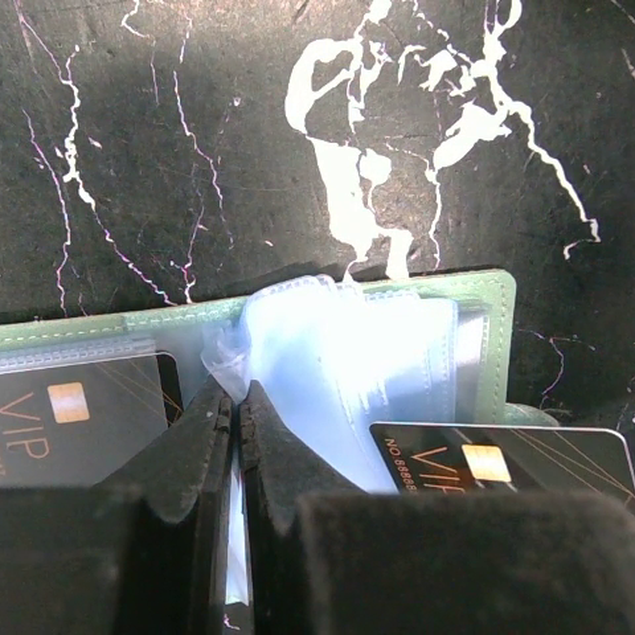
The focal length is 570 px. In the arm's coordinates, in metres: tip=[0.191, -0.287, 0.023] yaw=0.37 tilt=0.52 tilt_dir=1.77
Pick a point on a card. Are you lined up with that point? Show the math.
Card: pixel (442, 457)
Spot straight below the gripper: (232, 380)
Offset right in the image ≈ 0.046 m
Offset up in the image ≈ -0.006 m
Image right, in the arm's axes = (cos(yaw), sin(yaw)) = (cos(0.37), sin(0.37)) = (0.932, 0.362)
Image up, in the arm's axes = (-sin(yaw), cos(yaw)) = (-0.362, 0.932)
Move = offset right × image right + offset up × image up = 0.046 × (0.932, 0.362) + (-0.006) × (-0.362, 0.932) = (0.045, 0.011) m
Goal = tip + move = (0.191, -0.287) + (0.045, 0.011) = (0.236, -0.276) m
Length of the move = √(0.045² + 0.011²) = 0.046 m
Lined up (within 0.02 m)? 0.046 ≥ 0.02, so no
